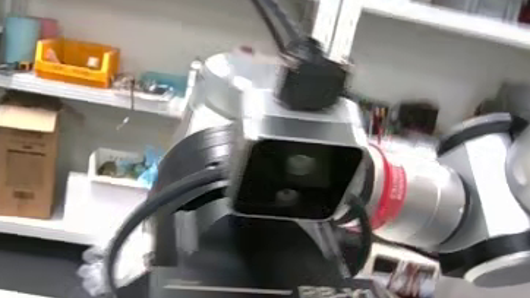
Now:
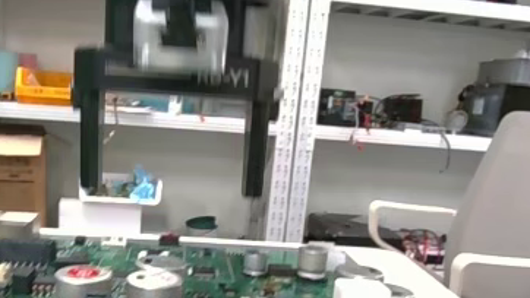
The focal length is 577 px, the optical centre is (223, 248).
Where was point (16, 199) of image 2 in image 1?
[26, 170]
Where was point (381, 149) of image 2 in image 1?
hidden
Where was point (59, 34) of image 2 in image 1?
[82, 0]
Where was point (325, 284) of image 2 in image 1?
out of view
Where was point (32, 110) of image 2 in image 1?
[50, 85]
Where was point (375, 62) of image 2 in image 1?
[398, 66]
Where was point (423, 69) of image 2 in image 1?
[445, 78]
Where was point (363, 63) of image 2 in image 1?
[386, 66]
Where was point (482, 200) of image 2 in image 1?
hidden
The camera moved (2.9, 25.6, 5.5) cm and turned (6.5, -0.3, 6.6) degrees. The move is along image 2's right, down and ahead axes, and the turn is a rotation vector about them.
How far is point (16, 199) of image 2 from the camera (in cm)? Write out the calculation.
In image 1: (26, 170)
Lens distortion: small
Without the rotation = (26, 170) rotated by (-6.5, 0.3, -6.6) degrees = (27, 259)
Parallax in y = 259 - 199 = 60 px
Pixels from centre = 259 - 248 = 11 px
Depth = (focal length · move down - pixels from centre · move ahead) / parallax = (577 · 25.6 - 11 · 5.5) / 60 = (14771.2 - 60.5) / 60 = 14710.7 / 60 = 245.2 cm
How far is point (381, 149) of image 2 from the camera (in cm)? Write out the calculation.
In image 1: hidden, so can't triangulate
Depth ≈ 284.4 cm
